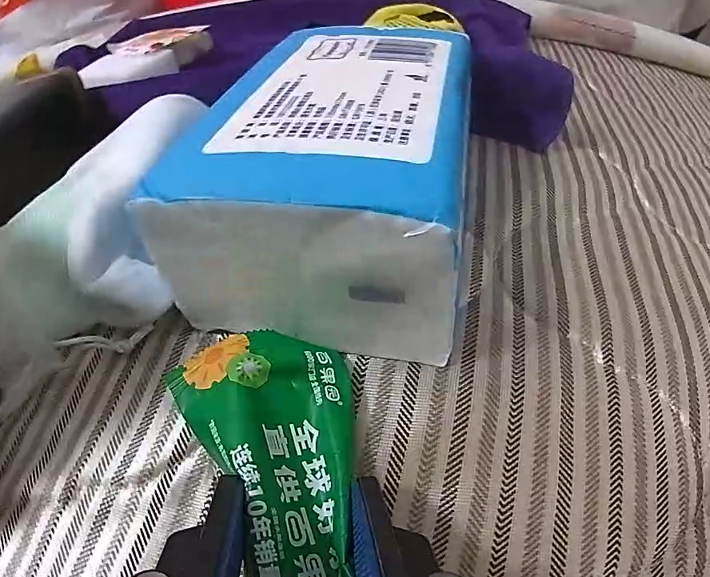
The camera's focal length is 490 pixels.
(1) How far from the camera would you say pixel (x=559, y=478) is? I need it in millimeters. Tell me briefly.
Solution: Relative to the camera, pixel (x=559, y=478) sits at a depth of 121 mm.
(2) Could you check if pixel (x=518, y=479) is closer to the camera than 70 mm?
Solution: No
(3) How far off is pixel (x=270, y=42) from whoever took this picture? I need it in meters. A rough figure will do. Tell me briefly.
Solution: From the lens, pixel (x=270, y=42) is about 0.39 m away.
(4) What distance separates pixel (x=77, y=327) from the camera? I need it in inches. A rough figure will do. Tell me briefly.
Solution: Pixel (x=77, y=327) appears at a camera distance of 6 in.
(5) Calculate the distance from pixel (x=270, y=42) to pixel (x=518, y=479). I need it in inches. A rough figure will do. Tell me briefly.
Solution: Straight-line distance, pixel (x=270, y=42) to pixel (x=518, y=479): 16 in.
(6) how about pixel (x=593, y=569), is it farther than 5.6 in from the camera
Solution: No
